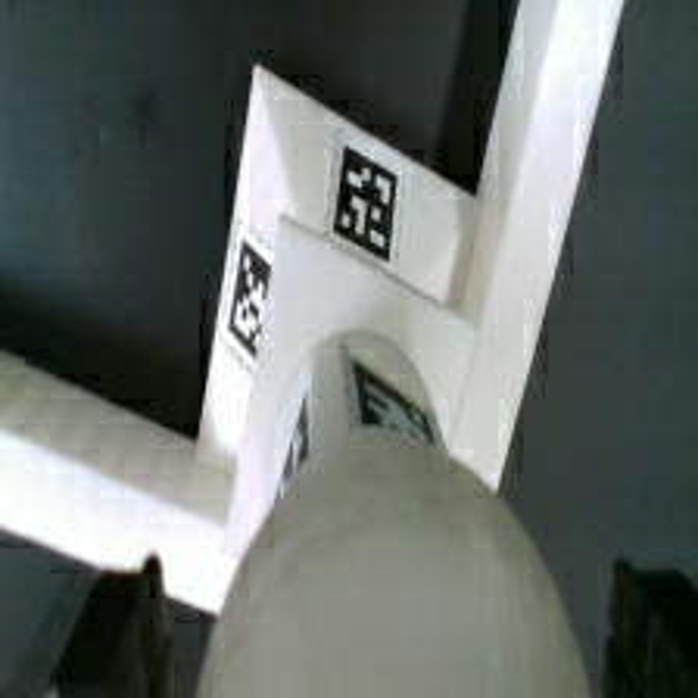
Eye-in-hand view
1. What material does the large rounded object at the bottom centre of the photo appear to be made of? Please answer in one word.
Plastic
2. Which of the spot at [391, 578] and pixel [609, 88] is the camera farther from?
Pixel [609, 88].
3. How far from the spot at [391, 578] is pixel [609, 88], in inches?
Approx. 7.0 in.
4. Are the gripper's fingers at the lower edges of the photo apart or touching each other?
Apart
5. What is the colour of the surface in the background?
Dark grey
